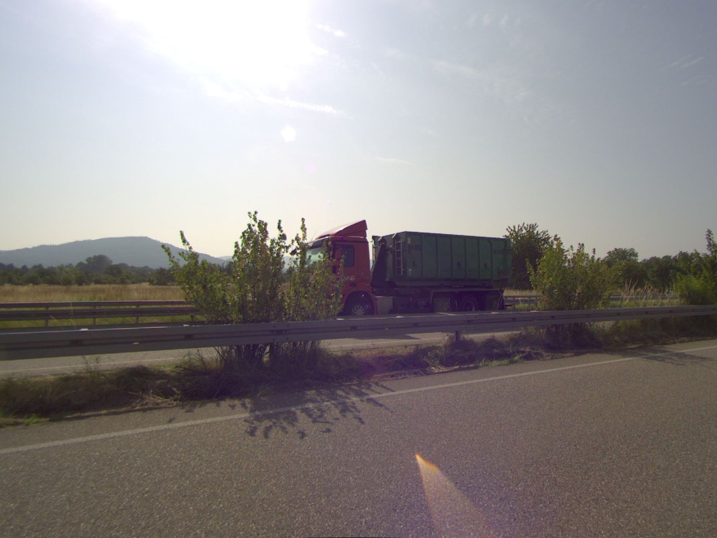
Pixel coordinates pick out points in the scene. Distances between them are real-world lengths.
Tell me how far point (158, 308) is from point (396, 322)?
1110 cm

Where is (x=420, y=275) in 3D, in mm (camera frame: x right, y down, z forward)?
(2480, 229, 17709)

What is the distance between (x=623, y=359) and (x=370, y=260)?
868 centimetres

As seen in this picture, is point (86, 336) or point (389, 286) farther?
point (389, 286)

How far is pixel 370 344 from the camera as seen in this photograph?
862 cm

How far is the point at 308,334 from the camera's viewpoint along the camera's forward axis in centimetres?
704

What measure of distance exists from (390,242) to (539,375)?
9709 millimetres

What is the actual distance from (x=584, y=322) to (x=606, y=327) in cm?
104

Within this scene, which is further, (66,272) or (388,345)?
(66,272)

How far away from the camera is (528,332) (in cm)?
1011

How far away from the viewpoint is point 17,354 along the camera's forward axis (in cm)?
516

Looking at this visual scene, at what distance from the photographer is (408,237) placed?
18250 millimetres

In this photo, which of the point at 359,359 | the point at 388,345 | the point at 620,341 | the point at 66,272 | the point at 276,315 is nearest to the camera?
the point at 276,315

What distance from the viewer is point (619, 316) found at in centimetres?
1200

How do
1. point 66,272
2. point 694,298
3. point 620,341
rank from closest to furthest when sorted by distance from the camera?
1. point 620,341
2. point 694,298
3. point 66,272

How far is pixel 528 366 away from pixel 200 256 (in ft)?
18.0

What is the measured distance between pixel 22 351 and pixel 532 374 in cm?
673

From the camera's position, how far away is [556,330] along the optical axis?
1050 cm

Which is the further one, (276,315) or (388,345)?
(388,345)

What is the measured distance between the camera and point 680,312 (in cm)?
1393

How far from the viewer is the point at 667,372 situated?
6.86m

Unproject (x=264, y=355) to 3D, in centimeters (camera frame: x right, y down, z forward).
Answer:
(-149, 131, 698)

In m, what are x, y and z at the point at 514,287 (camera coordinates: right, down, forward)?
(6.68, 0.74, 18.99)
